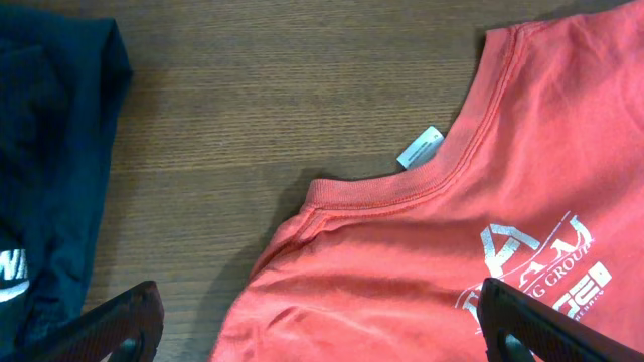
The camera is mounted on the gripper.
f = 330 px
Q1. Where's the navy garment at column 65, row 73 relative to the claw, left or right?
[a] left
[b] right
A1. a

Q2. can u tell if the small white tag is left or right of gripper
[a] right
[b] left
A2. a

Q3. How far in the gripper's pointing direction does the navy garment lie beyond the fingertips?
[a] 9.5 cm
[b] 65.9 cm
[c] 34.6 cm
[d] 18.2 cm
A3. a

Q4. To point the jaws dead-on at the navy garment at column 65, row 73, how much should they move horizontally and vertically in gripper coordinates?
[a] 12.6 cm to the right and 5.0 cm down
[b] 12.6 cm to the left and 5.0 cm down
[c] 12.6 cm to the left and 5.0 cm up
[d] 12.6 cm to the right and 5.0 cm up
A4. c

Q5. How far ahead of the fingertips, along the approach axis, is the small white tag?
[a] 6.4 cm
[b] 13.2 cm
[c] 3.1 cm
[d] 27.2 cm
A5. b

